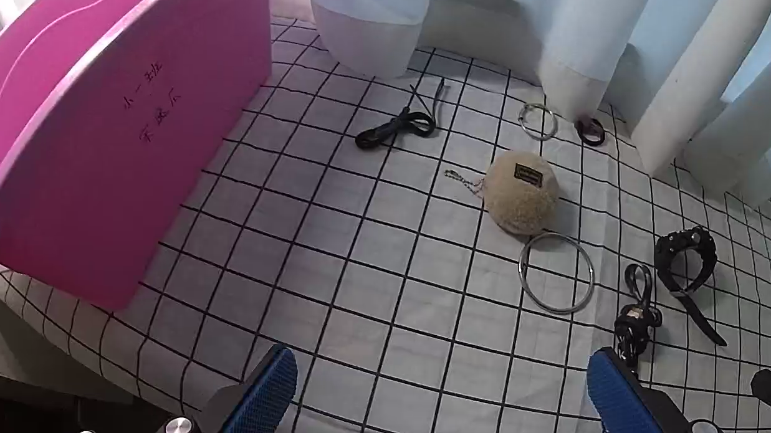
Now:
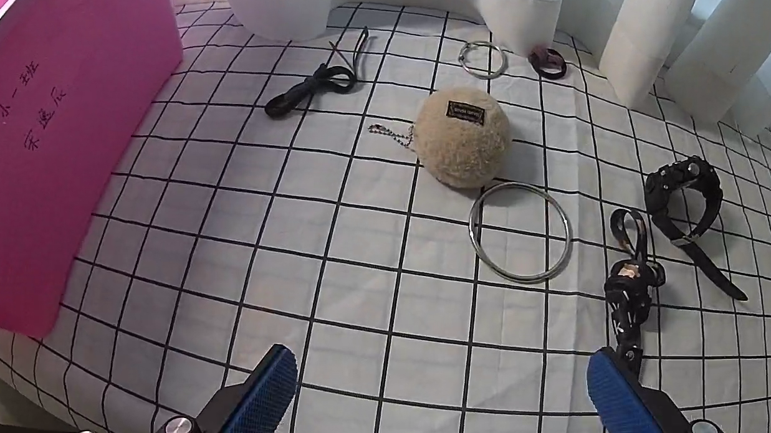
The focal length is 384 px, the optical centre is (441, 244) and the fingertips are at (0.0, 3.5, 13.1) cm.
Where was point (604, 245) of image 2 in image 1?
[618, 290]
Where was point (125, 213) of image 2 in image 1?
[217, 210]
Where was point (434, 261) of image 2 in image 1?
[490, 289]
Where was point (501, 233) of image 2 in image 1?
[542, 273]
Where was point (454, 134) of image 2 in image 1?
[519, 193]
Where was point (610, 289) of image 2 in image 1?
[619, 325]
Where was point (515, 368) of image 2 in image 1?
[543, 377]
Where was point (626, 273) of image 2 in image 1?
[632, 314]
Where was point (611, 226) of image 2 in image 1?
[625, 276]
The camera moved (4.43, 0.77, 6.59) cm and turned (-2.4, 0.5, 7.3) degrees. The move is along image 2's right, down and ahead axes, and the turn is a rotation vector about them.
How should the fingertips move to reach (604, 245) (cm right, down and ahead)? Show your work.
In image 1: (618, 290)
Lens distortion: too large to triangulate
Estimated depth ~ 26.0 cm
Right of the camera ~ 11.7 cm
Down from the camera ~ 0.0 cm
From the fingertips = (right, down, depth) - fingertips = (11.7, 0.0, 26.0) - (0.0, 3.5, 13.1) = (11.7, -3.5, 12.9) cm
Would closing now pinch that exact spot? no
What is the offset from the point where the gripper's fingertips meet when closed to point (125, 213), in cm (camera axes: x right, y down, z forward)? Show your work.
In image 1: (217, 210)
Lens distortion: too large to triangulate
Estimated depth ~ 21.8 cm
Right of the camera ~ -24.1 cm
Down from the camera ~ -2.4 cm
From the fingertips = (right, down, depth) - fingertips = (-24.1, -2.4, 21.8) - (0.0, 3.5, 13.1) = (-24.1, -5.9, 8.7) cm
Would closing now pinch that exact spot? no
